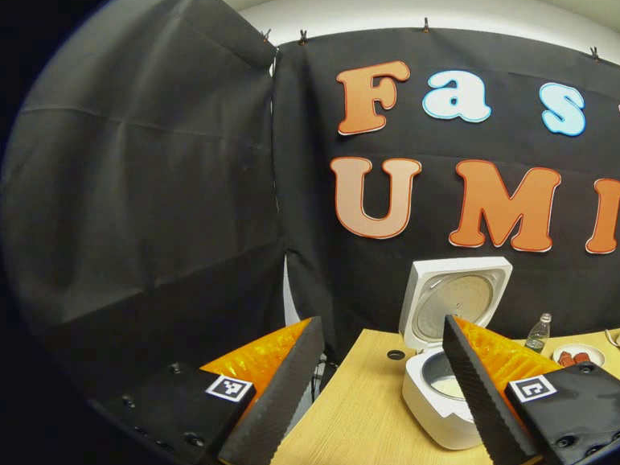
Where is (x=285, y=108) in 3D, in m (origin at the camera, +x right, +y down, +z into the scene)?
(-0.128, -0.565, 0.941)

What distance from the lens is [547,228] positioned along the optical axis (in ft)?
1.789

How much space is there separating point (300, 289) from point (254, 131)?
2.384 ft

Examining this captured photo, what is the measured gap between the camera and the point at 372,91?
2.498 ft

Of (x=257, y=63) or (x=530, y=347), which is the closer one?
(x=530, y=347)

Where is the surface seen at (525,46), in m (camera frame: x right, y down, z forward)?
(0.722, -0.791, 0.434)

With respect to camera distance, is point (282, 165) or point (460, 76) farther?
point (282, 165)

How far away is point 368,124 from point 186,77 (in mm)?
626

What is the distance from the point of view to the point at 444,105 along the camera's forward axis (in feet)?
2.144

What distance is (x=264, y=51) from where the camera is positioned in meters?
0.817

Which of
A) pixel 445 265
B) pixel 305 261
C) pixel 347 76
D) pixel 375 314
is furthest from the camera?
pixel 305 261

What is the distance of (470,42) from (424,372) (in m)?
1.192

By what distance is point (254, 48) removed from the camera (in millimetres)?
754

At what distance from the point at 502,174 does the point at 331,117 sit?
64.7 cm

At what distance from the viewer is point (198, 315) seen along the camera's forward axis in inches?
24.56

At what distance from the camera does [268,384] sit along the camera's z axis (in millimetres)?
86

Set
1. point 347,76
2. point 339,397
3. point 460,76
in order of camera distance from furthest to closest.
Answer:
point 347,76, point 460,76, point 339,397

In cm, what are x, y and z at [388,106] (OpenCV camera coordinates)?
(24.5, -48.7, 74.4)

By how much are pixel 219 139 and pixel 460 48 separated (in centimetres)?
90.4

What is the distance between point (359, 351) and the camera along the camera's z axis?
0.736 meters

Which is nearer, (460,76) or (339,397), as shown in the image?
(339,397)

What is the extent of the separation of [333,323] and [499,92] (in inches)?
48.96

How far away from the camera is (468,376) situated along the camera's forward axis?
8.2cm
